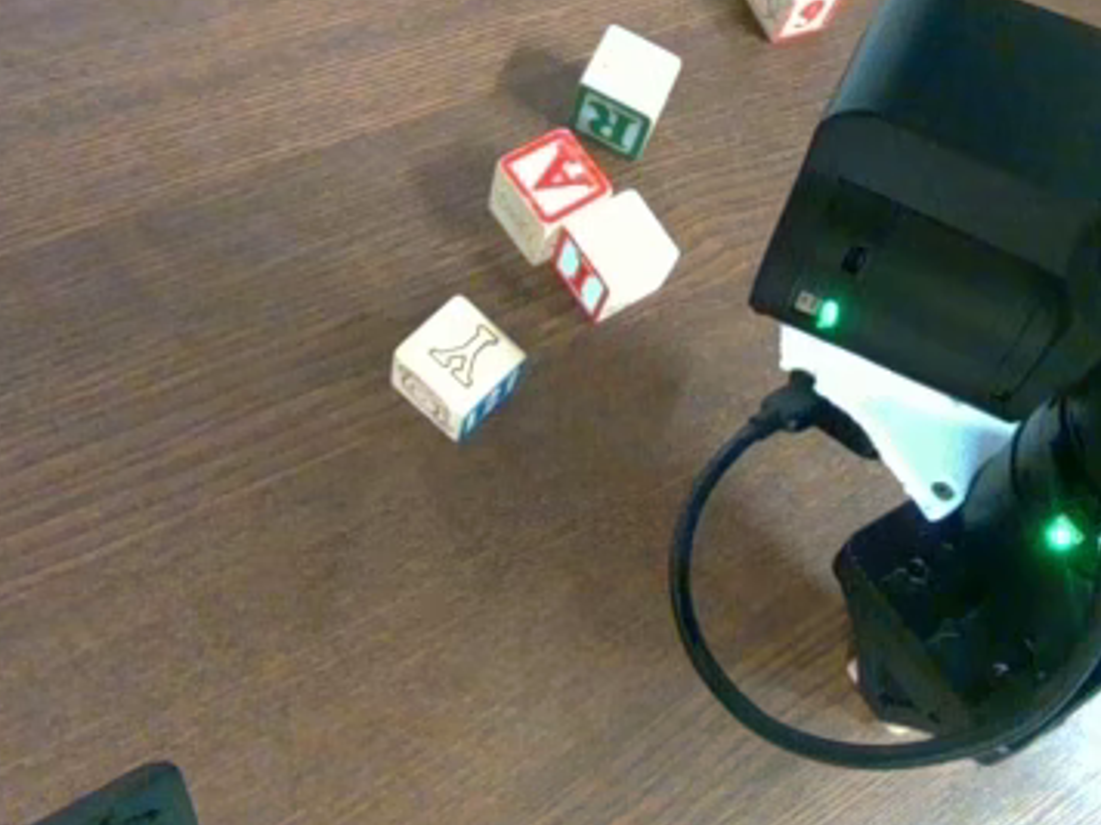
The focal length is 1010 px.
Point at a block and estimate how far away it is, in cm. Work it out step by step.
Pixel: (456, 363)
Edges: (416, 407), (497, 326)
Size in pixels = √((497 − 416)² + (407 − 326)²) = 115 px
Physical size ≈ 3.7 cm
Depth = focal length × physical size / size in pixels = 1010 × 3.7 / 115 = 32.5 cm
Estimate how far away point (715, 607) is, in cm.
35.3
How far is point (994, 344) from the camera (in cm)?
18.2
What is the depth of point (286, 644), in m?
0.309
